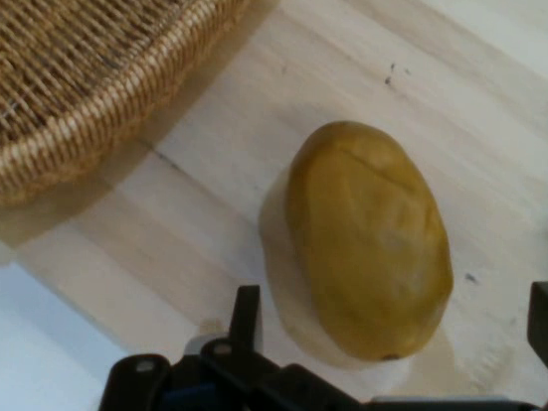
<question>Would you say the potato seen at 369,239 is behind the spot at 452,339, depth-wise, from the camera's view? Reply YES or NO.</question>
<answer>NO</answer>
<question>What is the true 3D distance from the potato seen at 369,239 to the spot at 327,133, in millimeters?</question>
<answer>45 mm</answer>
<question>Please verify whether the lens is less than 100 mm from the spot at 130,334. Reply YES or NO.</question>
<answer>NO</answer>
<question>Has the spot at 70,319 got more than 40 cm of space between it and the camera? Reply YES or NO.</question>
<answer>NO</answer>
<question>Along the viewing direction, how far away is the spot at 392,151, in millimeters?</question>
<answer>215 mm</answer>
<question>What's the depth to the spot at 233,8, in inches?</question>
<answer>8.6 in</answer>
